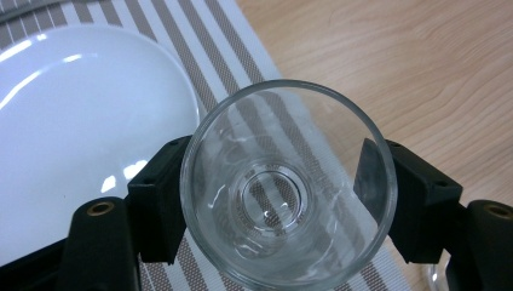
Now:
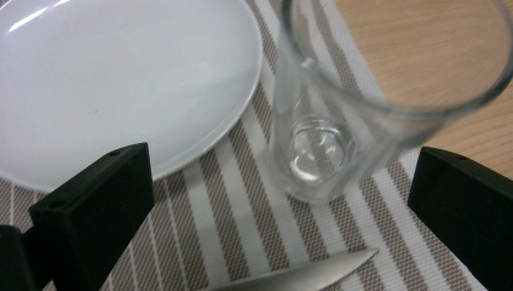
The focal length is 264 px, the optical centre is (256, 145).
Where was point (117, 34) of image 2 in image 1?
[66, 112]
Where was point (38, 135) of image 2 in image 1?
[18, 227]
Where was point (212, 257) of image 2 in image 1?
out of view
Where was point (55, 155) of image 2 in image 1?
[38, 244]
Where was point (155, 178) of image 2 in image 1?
hidden
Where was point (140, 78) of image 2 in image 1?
[97, 154]
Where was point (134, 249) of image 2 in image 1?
out of view
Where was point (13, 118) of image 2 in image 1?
out of view
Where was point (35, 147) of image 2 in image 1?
[19, 240]
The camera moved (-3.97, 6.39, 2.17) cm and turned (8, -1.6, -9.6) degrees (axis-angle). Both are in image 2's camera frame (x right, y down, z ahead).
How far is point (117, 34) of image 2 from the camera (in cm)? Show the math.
Match in image 1: (66, 112)
Lens distortion: small
Without the rotation = (66, 112) rotated by (-8, 1.6, 9.6) degrees = (85, 120)
Disparity in y = 120 − 34 = 86 px
Pixels from centre = 120 − 145 = -25 px
Depth = (focal length × move down − pixels from centre × move ahead) / disparity = (264 × 6.39 − (-25) × 2.17) / 86 = (1686.96 − (-54.25)) / 86 = 1741.21 / 86 = 20.2 cm
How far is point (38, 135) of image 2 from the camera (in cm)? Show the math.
Match in image 1: (18, 227)
Lens distortion: small
Without the rotation = (18, 227) rotated by (-8, 1.6, 9.6) degrees = (8, 224)
Disparity in y = 224 − 135 = 89 px
Pixels from centre = 224 − 145 = 79 px
Depth = (focal length × move down − pixels from centre × move ahead) / disparity = (264 × 6.39 − 79 × 2.17) / 89 = (1686.96 − 171.43) / 89 = 1515.53 / 89 = 17.0 cm
